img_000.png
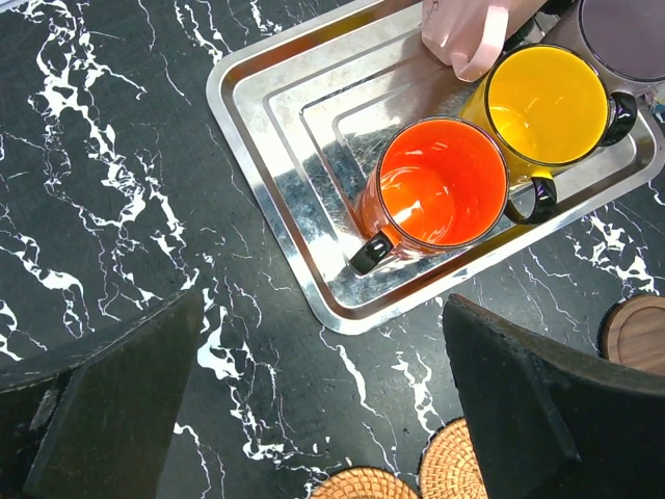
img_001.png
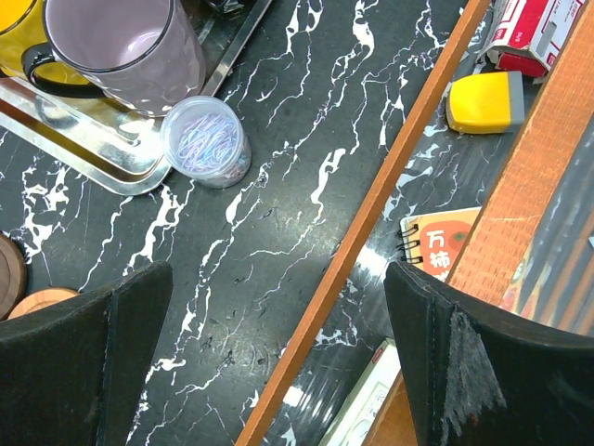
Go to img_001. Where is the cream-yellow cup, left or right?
Left
